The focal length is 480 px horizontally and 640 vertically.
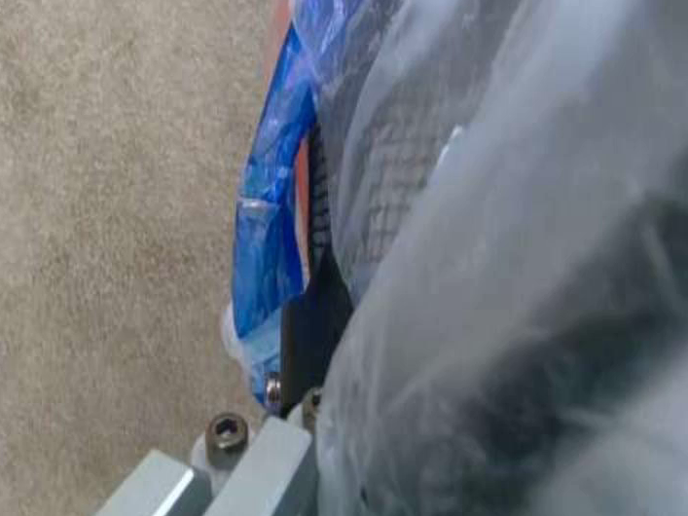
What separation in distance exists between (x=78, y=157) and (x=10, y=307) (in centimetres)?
8.4

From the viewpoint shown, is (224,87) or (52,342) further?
(224,87)

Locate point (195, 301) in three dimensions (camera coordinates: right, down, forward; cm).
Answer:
(-10.7, 2.3, 32.9)

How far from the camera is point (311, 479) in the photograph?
3.21 inches

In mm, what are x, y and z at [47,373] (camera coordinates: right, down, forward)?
(-193, 56, 287)

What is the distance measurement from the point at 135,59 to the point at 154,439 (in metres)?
0.198

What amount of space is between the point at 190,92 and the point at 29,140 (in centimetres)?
10.7

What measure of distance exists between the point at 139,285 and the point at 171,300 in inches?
0.90

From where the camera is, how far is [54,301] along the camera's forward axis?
0.290m

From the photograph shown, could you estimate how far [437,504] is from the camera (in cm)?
6.3

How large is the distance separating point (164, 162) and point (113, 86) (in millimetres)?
50

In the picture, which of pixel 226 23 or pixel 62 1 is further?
pixel 226 23

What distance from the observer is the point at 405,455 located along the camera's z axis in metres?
0.066

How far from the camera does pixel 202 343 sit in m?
0.330

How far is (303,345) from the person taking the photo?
115 mm

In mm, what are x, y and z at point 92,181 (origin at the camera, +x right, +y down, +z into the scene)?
(-168, -38, 303)

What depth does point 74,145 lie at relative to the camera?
299 millimetres

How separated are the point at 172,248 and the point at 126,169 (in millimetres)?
51

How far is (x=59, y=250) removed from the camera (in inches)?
11.53

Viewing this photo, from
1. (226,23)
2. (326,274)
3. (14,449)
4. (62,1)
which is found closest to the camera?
(326,274)

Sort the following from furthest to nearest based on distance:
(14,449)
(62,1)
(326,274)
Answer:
(62,1)
(14,449)
(326,274)

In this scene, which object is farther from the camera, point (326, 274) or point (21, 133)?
point (21, 133)

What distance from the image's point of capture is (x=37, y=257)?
11.30 inches
